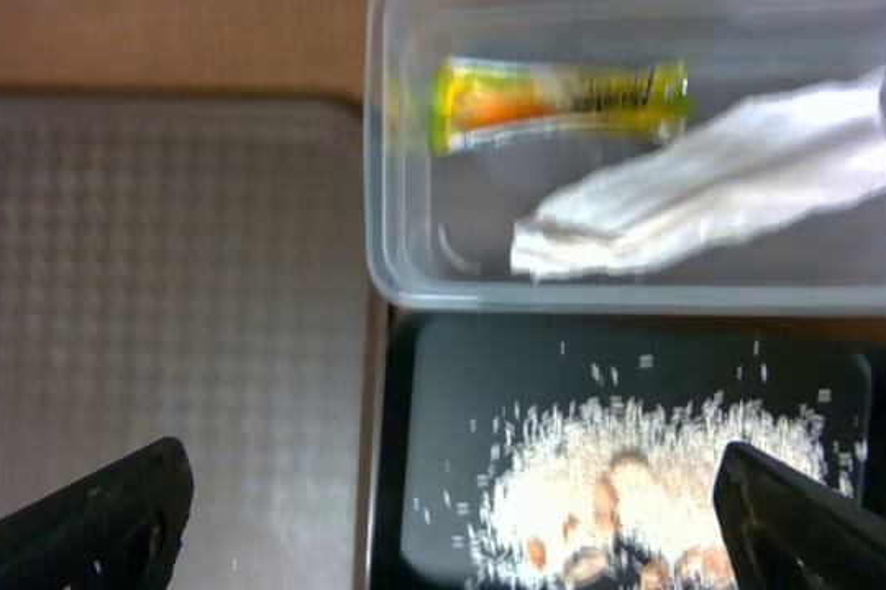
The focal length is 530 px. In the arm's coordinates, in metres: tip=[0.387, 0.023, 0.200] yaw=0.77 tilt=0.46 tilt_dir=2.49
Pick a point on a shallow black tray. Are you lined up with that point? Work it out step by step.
Shallow black tray: at (471, 363)
Going straight down, the gripper lands at: (475, 364)
Gap right in the picture ≈ -0.002 m
Gap up in the picture ≈ 0.001 m
Picture right, in the arm's axes = (cos(yaw), sin(yaw)) = (cos(0.77), sin(0.77)) = (0.718, 0.696)
Picture up, in the arm's axes = (-sin(yaw), cos(yaw)) = (-0.696, 0.718)
Move = gap right × picture right + gap up × picture up = -0.002 × (0.718, 0.696) + 0.001 × (-0.696, 0.718) = (-0.002, -0.001) m
New position = tip + move = (0.387, 0.023) + (-0.002, -0.001) = (0.385, 0.022) m
Distance to move = √((-0.002)² + (-0.001)²) = 0.002 m
Lined up (within 0.02 m)? 0.002 < 0.02, so yes
